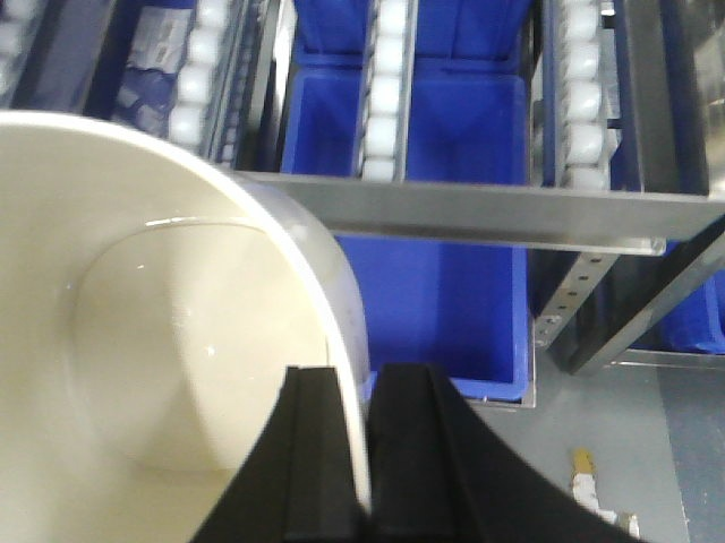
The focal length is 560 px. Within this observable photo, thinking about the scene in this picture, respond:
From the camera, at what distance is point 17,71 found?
401mm

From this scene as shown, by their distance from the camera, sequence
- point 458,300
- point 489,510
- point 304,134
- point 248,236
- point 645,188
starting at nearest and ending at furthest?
point 489,510
point 248,236
point 645,188
point 304,134
point 458,300

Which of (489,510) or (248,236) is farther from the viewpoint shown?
(248,236)

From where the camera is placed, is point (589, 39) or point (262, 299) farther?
point (589, 39)

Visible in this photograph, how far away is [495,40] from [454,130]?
7.18 inches

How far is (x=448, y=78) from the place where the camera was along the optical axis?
914 millimetres

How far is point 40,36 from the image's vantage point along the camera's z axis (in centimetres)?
42.1

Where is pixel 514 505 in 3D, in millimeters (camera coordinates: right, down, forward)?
(18, 30, 68)

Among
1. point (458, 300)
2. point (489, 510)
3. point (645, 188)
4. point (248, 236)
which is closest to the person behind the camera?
point (489, 510)

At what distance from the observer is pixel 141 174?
0.446 feet

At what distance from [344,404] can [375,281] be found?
965mm

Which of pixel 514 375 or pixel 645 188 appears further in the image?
pixel 514 375

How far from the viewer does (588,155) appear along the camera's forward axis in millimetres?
426

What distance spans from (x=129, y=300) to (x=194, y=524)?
6.8cm

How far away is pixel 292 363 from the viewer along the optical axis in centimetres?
17.4

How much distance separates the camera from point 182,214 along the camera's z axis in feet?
0.528

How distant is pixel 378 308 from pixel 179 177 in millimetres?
914

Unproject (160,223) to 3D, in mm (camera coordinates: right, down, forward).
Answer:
(-59, -9, 164)

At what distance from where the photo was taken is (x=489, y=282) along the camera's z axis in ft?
3.140

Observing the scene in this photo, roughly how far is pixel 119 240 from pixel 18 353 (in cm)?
4.1

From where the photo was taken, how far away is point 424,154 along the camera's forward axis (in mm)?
1039

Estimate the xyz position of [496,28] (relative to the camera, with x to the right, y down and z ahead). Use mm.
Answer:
(195, -326, 820)

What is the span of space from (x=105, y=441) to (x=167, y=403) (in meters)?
0.021
